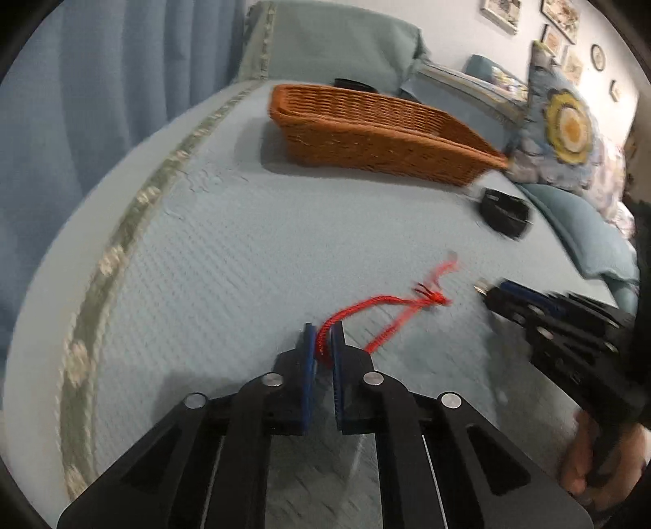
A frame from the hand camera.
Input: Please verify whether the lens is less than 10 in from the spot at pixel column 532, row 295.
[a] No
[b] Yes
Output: [b] Yes
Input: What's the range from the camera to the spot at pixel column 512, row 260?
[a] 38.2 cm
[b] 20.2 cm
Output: [b] 20.2 cm
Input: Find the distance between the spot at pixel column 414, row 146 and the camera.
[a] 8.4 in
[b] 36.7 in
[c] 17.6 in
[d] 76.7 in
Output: [a] 8.4 in
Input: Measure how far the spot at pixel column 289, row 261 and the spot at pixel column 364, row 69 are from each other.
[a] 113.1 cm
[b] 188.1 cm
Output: [a] 113.1 cm
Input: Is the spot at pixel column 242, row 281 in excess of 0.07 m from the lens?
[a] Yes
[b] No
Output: [a] Yes
